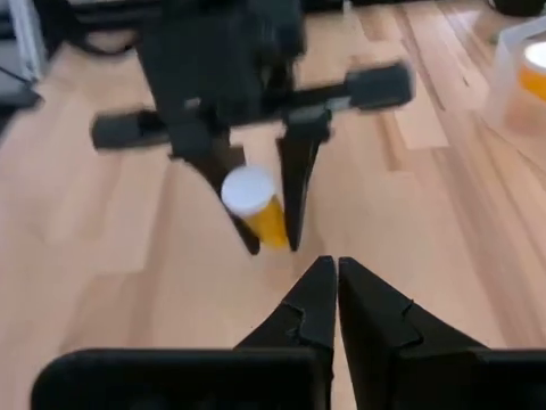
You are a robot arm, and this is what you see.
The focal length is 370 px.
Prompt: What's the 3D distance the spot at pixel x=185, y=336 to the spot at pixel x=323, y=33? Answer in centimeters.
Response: 41.8 centimetres

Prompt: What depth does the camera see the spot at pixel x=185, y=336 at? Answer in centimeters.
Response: It's about 24.2 centimetres away.

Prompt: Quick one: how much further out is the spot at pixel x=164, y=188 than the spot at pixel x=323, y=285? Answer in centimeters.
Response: Just about 24.9 centimetres.

